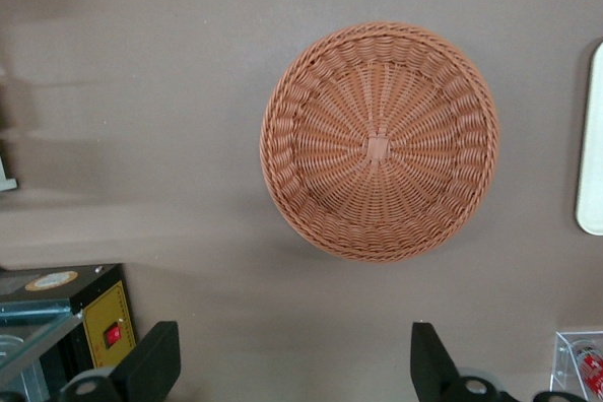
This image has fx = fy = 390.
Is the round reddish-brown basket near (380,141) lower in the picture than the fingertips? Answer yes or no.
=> No
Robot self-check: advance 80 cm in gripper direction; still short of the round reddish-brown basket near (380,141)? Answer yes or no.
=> No
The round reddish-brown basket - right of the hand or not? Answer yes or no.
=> Yes
